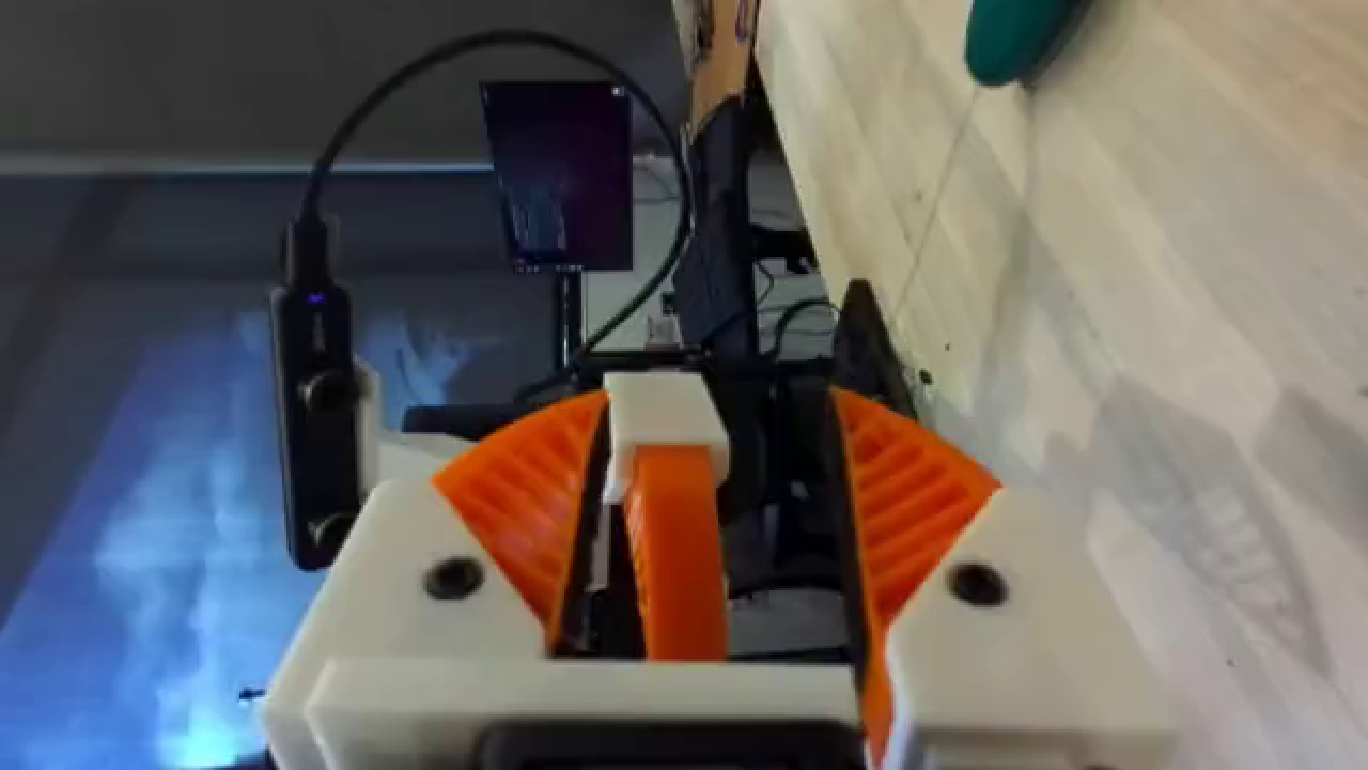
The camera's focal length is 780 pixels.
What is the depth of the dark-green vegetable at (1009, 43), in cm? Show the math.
True size ≈ 3.5 cm
Endpoints: (965, 43), (1059, 43)
Size in the image = 1059 − 965 = 94 px
Depth = focal length × true size ÷ size in the image = 780 × 3.5 ÷ 94 = 29.0 cm
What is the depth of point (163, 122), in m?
3.149
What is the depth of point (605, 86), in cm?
189.8
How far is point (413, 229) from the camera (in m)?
3.248
